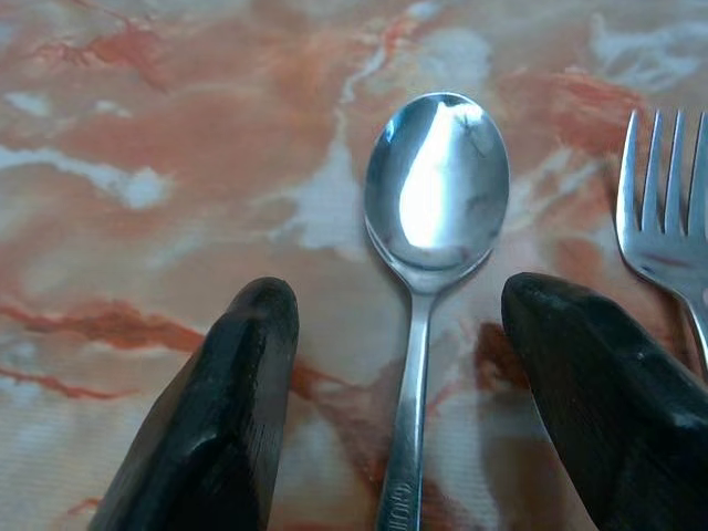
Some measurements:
Prompt: Q: distance between the spot at x=416, y=355 and the fork @ x=668, y=211? In centimeters, please.
Response: 8.4

Prompt: Depth to the spoon @ x=430, y=211, please. In centimeters, please.
Response: 11.7

Prompt: How far into the scene is the fork @ x=668, y=211, counting from the camera? In centimeters, please.
Response: 12.3

Prompt: How far is the spot at x=180, y=395 from me, looking through this camera? In centimeters, please.
Response: 6.2

Prompt: What distance is the spot at x=506, y=399 from the camera at? In centimeters, please.
Response: 10.3

